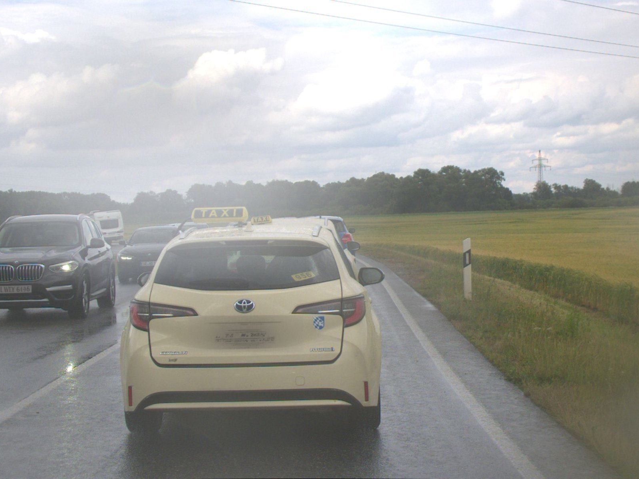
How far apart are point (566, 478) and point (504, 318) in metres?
10.8

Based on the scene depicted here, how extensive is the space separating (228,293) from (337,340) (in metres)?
0.75

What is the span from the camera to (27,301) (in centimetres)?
2133

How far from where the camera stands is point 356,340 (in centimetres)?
844

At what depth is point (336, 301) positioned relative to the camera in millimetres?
8534

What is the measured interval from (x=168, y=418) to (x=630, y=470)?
110 inches

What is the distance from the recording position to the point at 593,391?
10.8 metres

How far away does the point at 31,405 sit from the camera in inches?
436

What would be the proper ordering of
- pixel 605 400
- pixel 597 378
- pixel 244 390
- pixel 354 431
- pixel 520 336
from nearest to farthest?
1. pixel 244 390
2. pixel 354 431
3. pixel 605 400
4. pixel 597 378
5. pixel 520 336

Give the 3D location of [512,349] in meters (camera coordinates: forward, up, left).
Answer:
(14.58, -1.17, -2.06)

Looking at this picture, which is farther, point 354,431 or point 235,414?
point 354,431

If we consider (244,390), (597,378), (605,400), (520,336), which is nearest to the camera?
(244,390)

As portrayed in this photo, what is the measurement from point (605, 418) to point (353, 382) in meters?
2.38

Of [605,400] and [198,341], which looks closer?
[198,341]

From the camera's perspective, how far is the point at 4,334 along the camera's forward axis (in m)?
18.5

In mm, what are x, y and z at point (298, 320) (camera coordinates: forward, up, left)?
(8390, -493, 128)

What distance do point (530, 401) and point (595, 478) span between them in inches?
118

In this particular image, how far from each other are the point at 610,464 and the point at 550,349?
19.1ft

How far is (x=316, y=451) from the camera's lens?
8769 mm

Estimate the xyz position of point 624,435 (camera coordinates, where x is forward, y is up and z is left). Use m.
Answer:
(9.03, -1.28, -2.01)

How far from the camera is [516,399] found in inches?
437

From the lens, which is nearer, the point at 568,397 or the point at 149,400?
the point at 149,400

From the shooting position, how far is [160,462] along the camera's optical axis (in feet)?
27.9
